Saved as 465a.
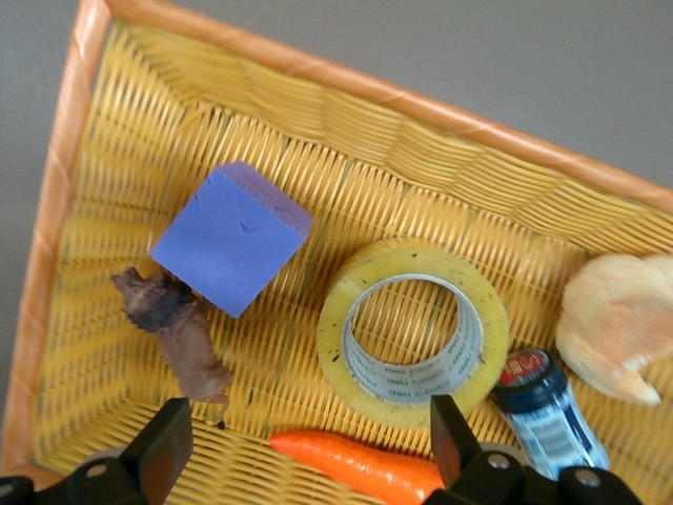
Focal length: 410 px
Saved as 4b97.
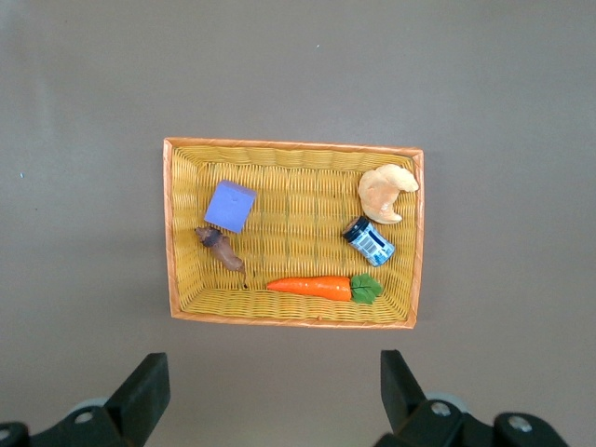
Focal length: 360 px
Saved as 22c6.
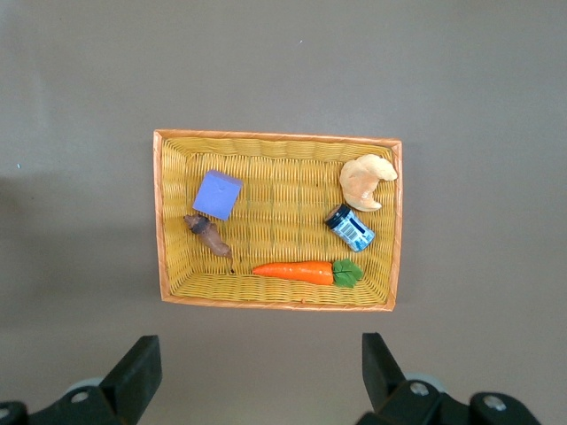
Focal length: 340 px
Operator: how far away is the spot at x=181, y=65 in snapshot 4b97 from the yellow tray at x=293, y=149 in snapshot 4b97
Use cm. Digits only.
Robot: 24.0
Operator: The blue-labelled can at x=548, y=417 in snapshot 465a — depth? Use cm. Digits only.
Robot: 24.2
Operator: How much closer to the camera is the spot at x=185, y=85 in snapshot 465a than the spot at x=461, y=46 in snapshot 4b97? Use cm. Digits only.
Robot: 34.1
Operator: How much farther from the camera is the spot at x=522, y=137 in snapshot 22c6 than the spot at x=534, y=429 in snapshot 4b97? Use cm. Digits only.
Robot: 50.2
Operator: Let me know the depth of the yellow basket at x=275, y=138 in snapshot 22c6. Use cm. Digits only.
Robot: 53.2
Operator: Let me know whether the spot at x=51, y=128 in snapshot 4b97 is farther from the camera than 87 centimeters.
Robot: No.
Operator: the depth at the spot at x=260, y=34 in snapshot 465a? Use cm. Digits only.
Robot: 25.6
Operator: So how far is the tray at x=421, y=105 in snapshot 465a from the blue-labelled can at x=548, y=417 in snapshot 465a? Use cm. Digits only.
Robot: 19.6
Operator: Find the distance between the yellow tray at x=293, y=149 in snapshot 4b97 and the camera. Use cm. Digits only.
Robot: 53.8
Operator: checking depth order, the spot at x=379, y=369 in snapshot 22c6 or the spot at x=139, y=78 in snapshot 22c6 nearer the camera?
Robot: spot at x=379, y=369 in snapshot 22c6
